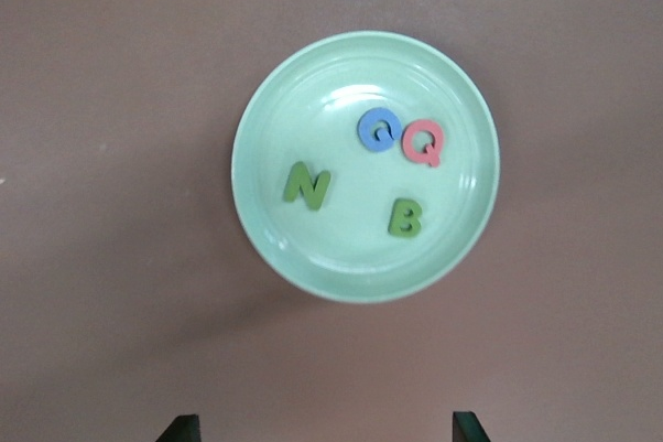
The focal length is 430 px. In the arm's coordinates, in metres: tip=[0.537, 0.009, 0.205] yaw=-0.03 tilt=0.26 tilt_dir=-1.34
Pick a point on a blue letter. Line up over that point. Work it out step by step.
Blue letter: at (378, 133)
Where the gripper would land: (322, 251)
Offset right in the image ≈ 0.045 m
Offset up in the image ≈ 0.092 m
Image right, in the arm's axes = (cos(yaw), sin(yaw)) = (cos(-0.03), sin(-0.03)) = (1.000, -0.030)
Image up, in the arm's axes = (-sin(yaw), cos(yaw)) = (0.030, 1.000)
Move = offset right × image right + offset up × image up = 0.045 × (1.000, -0.030) + 0.092 × (0.030, 1.000) = (0.048, 0.091) m
Target = tip + move = (0.537, 0.009) + (0.048, 0.091) = (0.585, 0.100) m
Distance to move = √(0.048² + 0.091²) = 0.103 m
Already lined up (within 0.02 m)? 0.103 ≥ 0.02, so no
